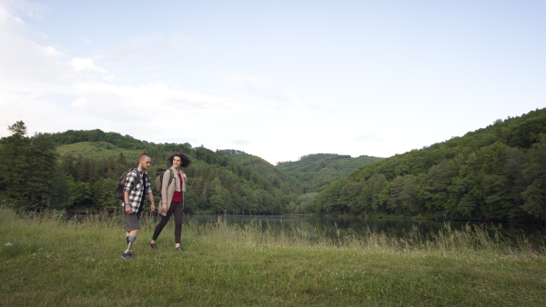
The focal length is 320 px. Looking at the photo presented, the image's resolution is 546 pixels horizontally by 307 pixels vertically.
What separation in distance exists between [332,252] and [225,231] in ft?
15.3

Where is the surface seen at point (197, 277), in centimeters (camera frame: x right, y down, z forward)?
(-128, 210, 533)

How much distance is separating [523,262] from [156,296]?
753cm

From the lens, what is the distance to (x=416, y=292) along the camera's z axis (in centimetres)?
485

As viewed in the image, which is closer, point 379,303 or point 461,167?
point 379,303

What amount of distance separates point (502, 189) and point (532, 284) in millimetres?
44431

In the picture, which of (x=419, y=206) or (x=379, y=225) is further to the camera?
(x=419, y=206)

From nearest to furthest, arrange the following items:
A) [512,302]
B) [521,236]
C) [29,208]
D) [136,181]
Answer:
[512,302] < [136,181] < [521,236] < [29,208]

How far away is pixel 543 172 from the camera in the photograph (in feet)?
107

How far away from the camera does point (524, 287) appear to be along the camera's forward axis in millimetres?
5090

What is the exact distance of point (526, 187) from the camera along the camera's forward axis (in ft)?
125

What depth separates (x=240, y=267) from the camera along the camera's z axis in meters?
5.95

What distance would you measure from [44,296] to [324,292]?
398 cm

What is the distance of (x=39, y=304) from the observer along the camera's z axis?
402 centimetres

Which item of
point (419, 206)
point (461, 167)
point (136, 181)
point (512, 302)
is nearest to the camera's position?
point (512, 302)

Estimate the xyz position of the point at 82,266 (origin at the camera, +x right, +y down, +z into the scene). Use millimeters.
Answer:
(-3503, 2082, 5809)

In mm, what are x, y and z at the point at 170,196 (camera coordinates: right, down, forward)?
(-2412, 1019, 7449)

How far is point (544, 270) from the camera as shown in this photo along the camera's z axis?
616 centimetres

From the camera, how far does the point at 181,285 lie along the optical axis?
16.0 feet

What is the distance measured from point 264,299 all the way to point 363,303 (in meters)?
1.41

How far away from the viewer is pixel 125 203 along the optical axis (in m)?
6.66

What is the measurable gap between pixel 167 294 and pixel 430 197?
219 feet
